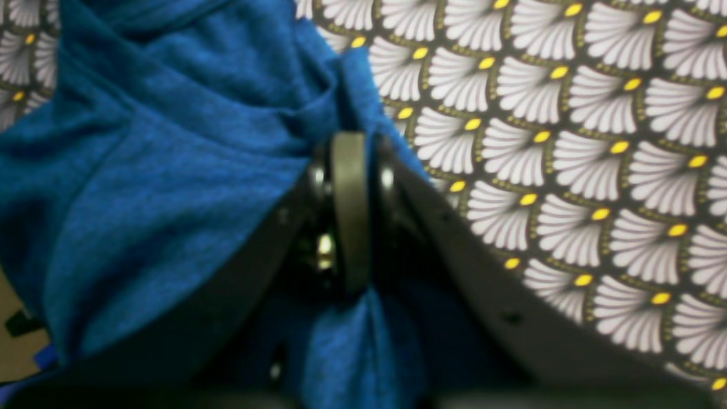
Please report the distance between the lens and the spot at (x=306, y=123). Give it in cm. A rough figure will do. Reply in plain English.
=> It's about 14 centimeters away.
how far away is the spot at (x=586, y=243) from the camera in this shot
Give it in cm. A rough figure will do. Reply in plain English.
=> Close to 15 centimeters.
If I'm looking through this camera, how far away is the spot at (x=606, y=132) (cm)? A rough figure will do. Reply in plain English.
=> Depth: 15 centimeters.
Distance from the spot at (x=306, y=123) to the spot at (x=586, y=243) (cm)? A rough figure will do. Reply in plain English.
=> Looks like 12 centimeters.
